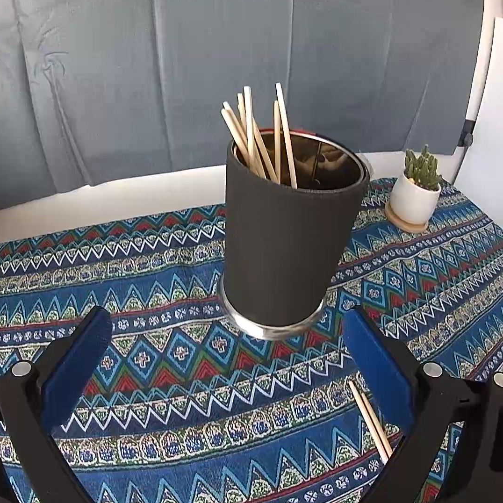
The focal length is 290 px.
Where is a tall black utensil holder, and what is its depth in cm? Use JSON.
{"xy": [287, 236], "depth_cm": 19.4}
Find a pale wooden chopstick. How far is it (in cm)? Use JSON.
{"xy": [282, 111], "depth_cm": 23.1}
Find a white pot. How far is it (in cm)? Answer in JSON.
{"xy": [412, 203], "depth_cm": 36.5}
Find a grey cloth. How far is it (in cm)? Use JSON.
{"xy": [90, 53], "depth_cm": 31.7}
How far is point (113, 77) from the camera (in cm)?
35.1
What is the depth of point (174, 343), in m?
0.26
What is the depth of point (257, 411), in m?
0.21
